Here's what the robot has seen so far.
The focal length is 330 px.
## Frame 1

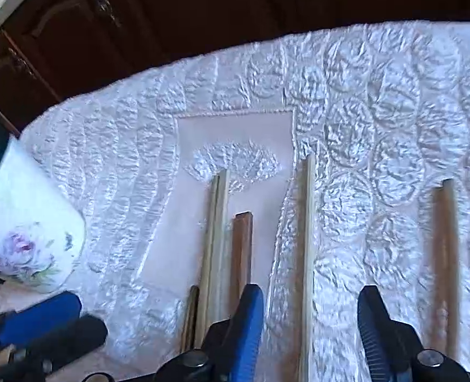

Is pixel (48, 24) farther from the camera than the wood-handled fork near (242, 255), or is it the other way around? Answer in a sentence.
Of pixel (48, 24) and the wood-handled fork near (242, 255), the one sitting further away is pixel (48, 24).
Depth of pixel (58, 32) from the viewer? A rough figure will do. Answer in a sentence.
From where the picture was taken, pixel (58, 32) is about 718 mm away.
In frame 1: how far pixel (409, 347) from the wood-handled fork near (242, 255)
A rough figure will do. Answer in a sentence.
The wood-handled fork near (242, 255) lies at a distance from pixel (409, 347) of about 126 mm.
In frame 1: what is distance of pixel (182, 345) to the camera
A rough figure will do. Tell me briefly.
The camera is separated from pixel (182, 345) by 179 mm.
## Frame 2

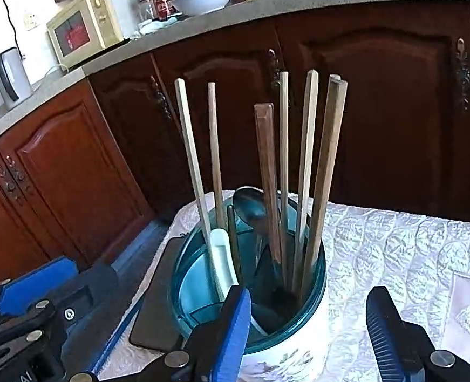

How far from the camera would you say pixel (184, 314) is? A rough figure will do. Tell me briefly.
Measured from the camera, pixel (184, 314) is 232 mm away.
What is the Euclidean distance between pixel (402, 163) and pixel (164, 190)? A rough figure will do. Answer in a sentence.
The real-world distance between pixel (402, 163) and pixel (164, 190) is approximately 880 mm.
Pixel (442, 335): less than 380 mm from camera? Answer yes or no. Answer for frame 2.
yes
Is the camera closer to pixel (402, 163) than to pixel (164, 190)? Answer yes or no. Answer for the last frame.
yes
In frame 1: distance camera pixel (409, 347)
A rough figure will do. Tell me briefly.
By my estimate, pixel (409, 347) is 73 mm from the camera.
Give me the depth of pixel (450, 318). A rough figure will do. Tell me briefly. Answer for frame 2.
Along the camera's viewing axis, pixel (450, 318) is 239 mm out.
